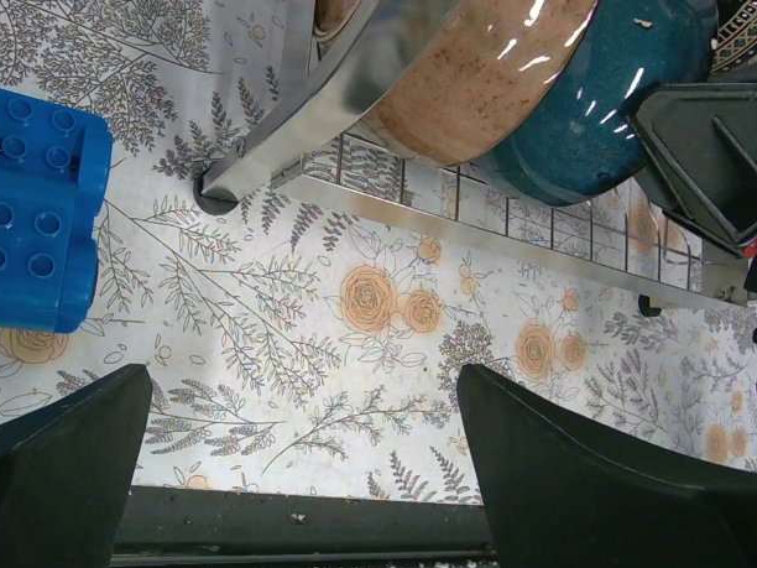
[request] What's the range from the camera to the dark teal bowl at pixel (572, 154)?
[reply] ~22.8 centimeters.
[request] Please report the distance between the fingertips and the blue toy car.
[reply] ~12.2 centimeters.
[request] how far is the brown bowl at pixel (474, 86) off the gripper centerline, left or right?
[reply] 5.8 centimeters to the right.
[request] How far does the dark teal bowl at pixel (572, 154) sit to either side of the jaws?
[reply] 11.3 centimeters to the right.
